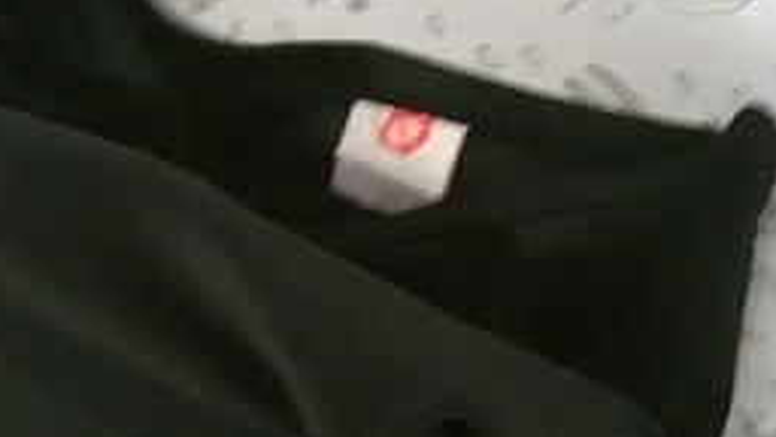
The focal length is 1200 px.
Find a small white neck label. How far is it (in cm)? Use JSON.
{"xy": [392, 153], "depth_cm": 28.0}
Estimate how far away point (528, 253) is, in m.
0.265
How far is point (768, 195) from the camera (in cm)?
24.3
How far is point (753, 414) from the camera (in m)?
0.250
